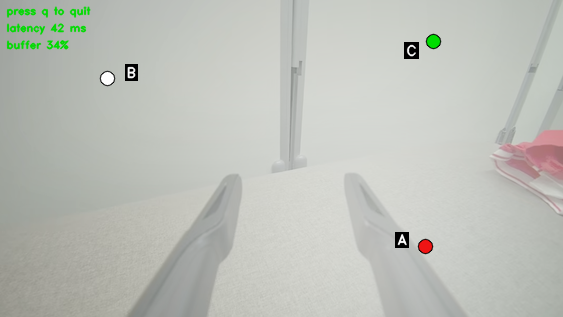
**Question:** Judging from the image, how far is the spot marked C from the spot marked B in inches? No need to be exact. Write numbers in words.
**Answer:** thirty-four inches

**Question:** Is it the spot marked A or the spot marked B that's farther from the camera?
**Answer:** the spot marked B

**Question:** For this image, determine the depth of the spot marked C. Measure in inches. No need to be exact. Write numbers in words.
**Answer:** thirty inches

